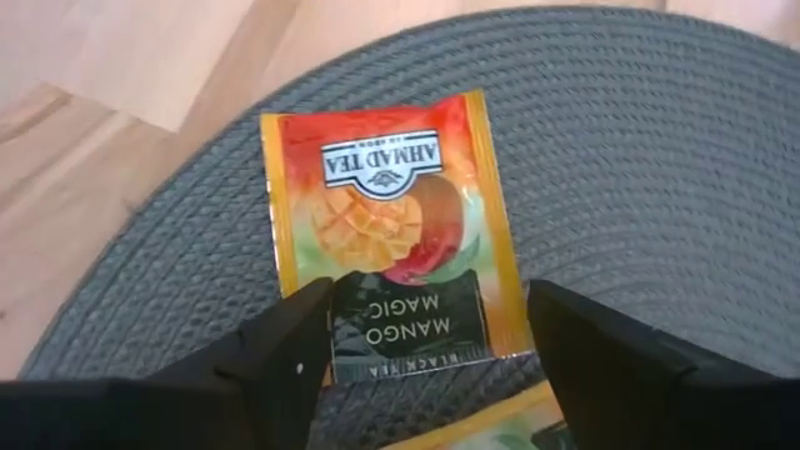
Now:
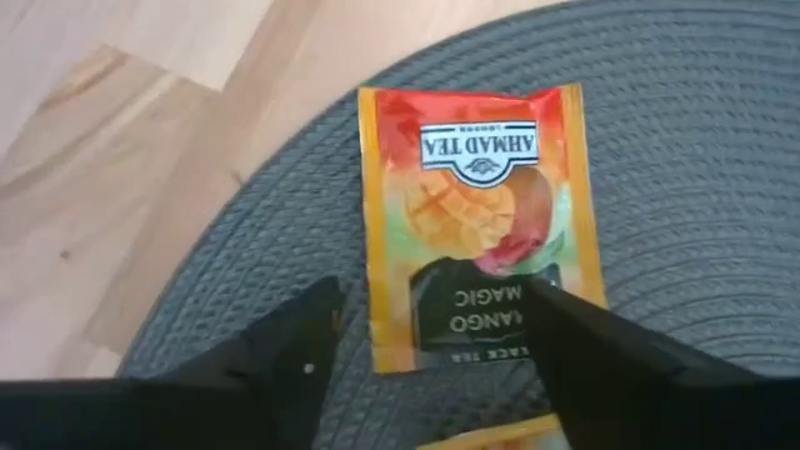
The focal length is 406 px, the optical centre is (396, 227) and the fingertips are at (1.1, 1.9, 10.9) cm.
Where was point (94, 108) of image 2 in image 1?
[35, 150]
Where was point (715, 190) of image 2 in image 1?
[607, 189]
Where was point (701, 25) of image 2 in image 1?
[585, 35]
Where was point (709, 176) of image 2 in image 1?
[601, 176]
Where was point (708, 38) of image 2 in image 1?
[592, 47]
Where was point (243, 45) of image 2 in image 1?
[203, 78]
